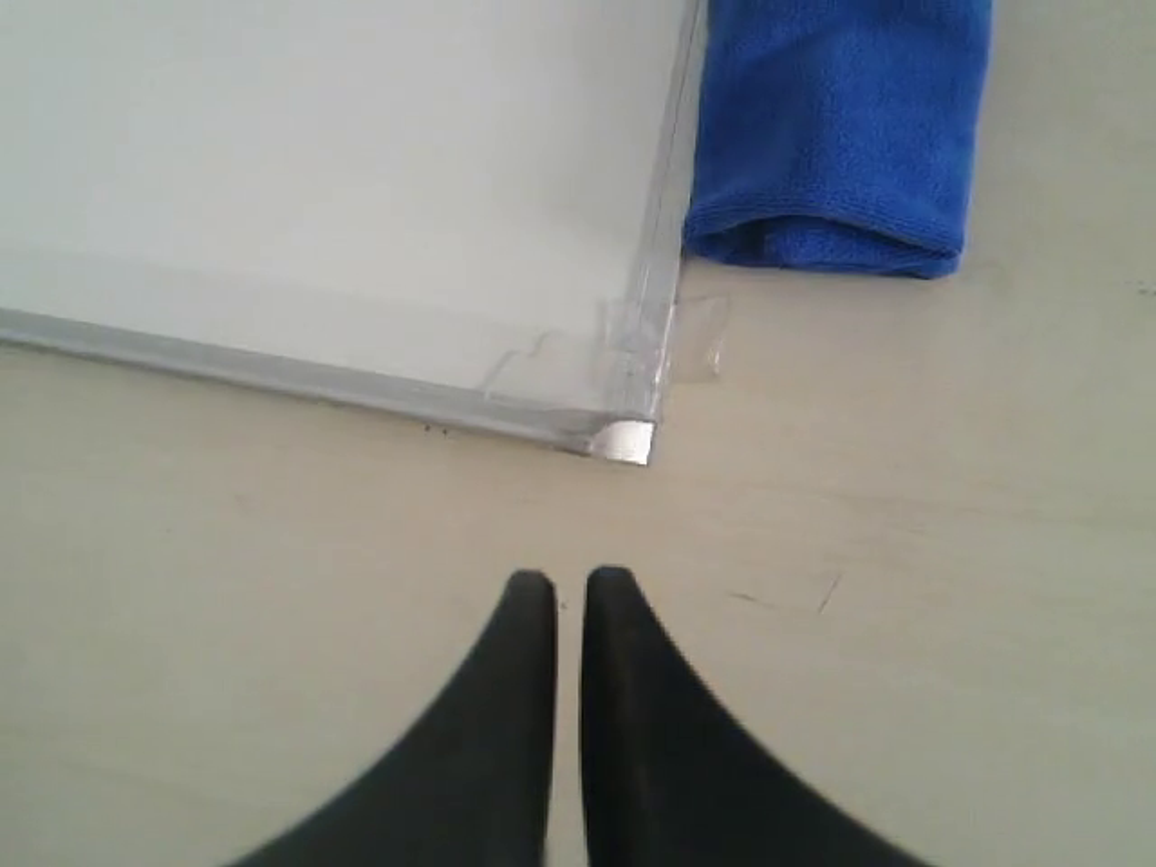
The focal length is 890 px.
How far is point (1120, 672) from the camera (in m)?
0.255
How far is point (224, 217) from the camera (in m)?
0.346
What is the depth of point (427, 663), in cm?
30.8
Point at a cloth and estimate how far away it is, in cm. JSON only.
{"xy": [840, 125], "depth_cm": 25.3}
